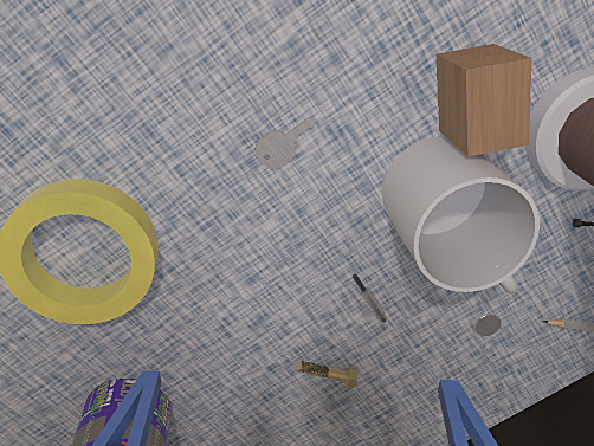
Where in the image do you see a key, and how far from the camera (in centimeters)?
[281,144], 40.2 centimeters

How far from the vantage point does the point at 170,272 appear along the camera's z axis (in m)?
0.443

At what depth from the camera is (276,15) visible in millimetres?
366

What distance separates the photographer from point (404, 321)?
49.0cm

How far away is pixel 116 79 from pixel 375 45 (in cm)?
17.7

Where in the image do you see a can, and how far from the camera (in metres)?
(96,420), 0.440 metres

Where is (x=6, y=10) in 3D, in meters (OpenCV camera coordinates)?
(-0.182, -0.133, 0.346)

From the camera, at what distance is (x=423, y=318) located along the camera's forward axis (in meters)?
0.491

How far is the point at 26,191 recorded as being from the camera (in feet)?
1.312

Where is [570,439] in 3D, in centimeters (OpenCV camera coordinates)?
(39.1, 30.9, 82.1)

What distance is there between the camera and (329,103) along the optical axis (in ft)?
1.300

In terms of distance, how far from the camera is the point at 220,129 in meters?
0.396

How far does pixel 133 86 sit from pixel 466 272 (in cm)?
26.3

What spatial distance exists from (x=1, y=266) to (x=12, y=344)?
3.61 inches

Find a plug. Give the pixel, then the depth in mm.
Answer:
[370,301], 466 mm

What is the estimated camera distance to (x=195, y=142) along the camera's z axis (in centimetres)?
39.8

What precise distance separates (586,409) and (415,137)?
637 millimetres

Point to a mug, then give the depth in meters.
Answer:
(465, 221), 0.445 meters

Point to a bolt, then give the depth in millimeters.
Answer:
(329,373), 491 millimeters

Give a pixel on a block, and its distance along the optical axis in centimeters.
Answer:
[484, 98], 35.0 centimeters
